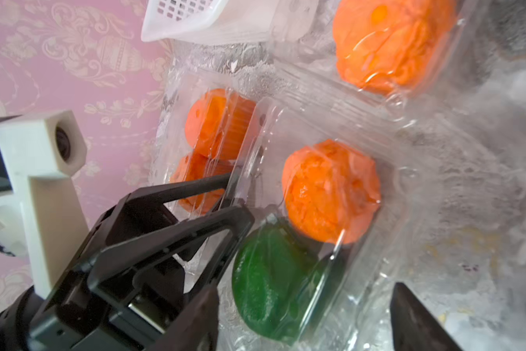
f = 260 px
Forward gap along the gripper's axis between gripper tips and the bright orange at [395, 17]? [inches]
3.3 in
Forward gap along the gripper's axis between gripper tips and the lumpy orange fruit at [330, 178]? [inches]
2.7 in
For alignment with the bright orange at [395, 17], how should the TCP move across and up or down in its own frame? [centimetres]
right by 4.7 cm; up by 8.4 cm
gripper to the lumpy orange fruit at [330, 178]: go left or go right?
right
